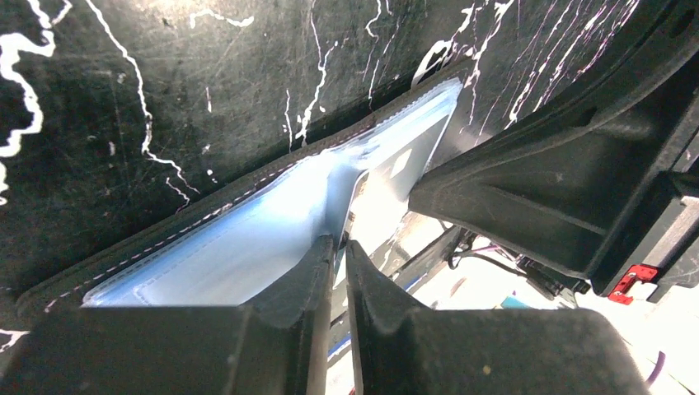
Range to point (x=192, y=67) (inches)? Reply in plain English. 2.7 inches or so.
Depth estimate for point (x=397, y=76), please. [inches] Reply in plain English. Its depth is about 4.8 inches.
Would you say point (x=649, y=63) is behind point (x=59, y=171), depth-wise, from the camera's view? Yes.
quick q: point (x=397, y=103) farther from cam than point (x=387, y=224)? No.
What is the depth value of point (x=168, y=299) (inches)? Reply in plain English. That's 3.8 inches.
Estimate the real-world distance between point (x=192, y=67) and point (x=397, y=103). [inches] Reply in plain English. They're about 3.0 inches apart.
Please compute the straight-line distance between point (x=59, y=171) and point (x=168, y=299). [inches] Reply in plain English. About 1.8 inches apart.
